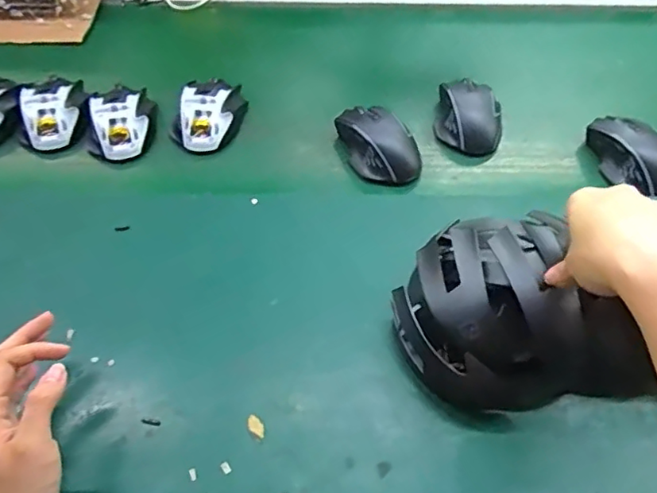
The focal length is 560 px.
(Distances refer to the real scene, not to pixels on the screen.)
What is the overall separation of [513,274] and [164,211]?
0.340 metres

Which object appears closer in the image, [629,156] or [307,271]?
[307,271]

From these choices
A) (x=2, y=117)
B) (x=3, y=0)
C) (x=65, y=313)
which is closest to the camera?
(x=65, y=313)

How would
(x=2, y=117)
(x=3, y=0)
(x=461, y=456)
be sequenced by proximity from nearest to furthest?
(x=461, y=456) → (x=2, y=117) → (x=3, y=0)

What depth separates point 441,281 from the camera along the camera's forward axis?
450 mm

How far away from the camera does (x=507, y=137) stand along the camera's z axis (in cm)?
65.7

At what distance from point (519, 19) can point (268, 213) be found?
20.02 inches

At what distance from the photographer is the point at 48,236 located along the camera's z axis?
1.783 feet

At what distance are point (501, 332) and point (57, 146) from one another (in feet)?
1.689

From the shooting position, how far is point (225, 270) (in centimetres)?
53.0

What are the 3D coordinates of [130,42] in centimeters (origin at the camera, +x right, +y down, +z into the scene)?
(-28.1, -28.9, 80.1)

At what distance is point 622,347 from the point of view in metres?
0.434

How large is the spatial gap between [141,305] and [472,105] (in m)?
0.412

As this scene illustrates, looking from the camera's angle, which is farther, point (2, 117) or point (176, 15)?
point (176, 15)

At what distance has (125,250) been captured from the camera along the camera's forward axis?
538mm

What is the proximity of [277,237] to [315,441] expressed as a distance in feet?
0.685

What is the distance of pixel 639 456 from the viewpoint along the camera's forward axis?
0.412 m

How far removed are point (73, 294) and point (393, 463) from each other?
31.1 cm

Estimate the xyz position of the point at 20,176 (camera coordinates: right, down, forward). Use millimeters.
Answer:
(-329, -75, 603)

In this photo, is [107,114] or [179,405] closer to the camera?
[179,405]

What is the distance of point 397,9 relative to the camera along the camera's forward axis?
0.833 m

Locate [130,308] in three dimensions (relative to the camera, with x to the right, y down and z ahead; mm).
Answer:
(-175, 55, 500)

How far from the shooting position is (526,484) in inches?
15.55
